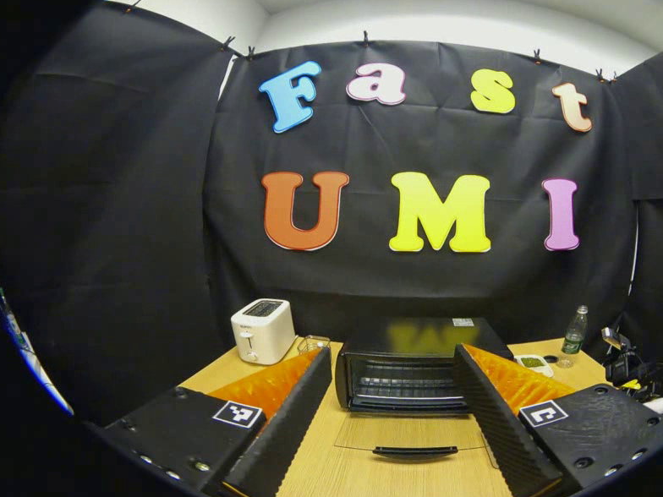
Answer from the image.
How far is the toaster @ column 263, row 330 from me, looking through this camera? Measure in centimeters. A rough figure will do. Roughly 62 centimeters.
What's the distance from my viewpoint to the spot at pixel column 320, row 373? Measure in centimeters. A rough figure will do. Roughly 13 centimeters.
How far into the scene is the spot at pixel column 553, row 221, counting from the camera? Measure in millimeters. Roughly 643 millimeters.
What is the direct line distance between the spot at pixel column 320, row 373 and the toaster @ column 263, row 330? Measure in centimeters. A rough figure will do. Roughly 54 centimeters.
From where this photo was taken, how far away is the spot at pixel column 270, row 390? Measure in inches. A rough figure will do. Roughly 4 inches.
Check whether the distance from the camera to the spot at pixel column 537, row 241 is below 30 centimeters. No.
